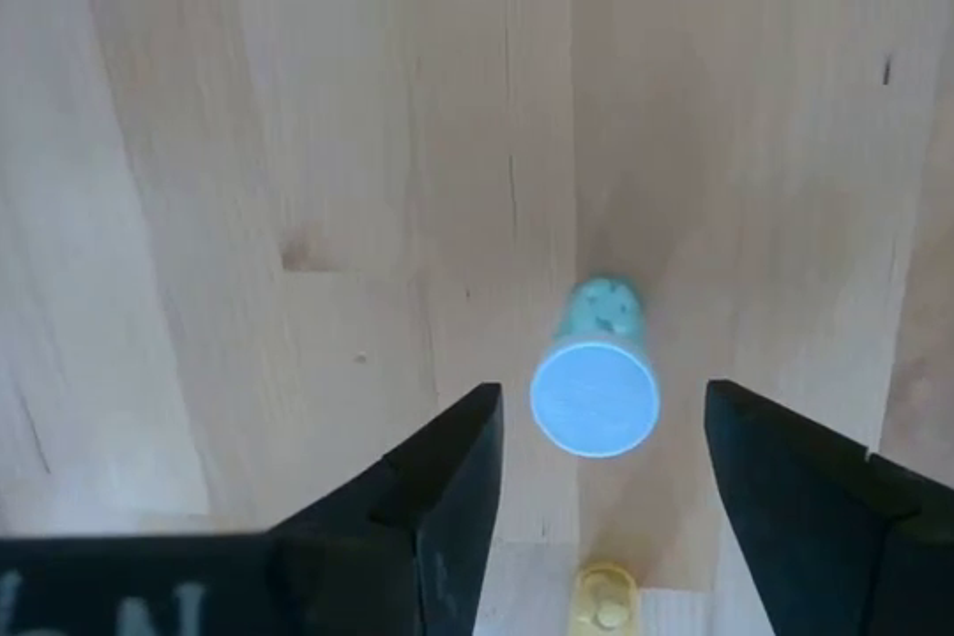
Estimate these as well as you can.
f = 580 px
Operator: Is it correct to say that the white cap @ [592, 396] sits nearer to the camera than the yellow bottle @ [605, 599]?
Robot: yes
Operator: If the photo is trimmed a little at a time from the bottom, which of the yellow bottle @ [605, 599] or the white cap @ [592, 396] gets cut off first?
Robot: the yellow bottle
